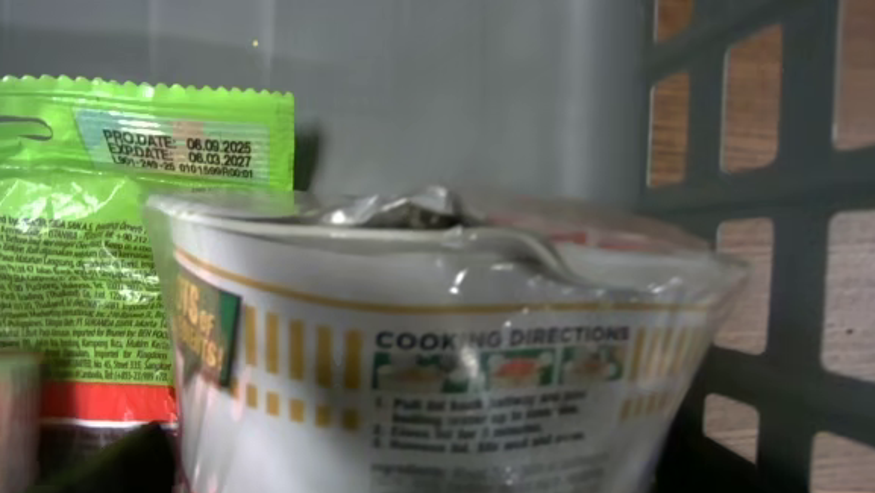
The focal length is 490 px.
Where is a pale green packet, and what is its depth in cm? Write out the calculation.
Pixel: (56, 146)
Edge pixels: (107, 385), (112, 83)
Size in pixels = √((112 - 107)² + (385 - 83)²) = 302 px
True size ≈ 6.5 cm
Depth = focal length · true size / size in pixels = 490 · 6.5 / 302 = 10.5 cm
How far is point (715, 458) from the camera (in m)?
0.08
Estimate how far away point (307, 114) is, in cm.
13.7
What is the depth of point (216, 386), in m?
0.06
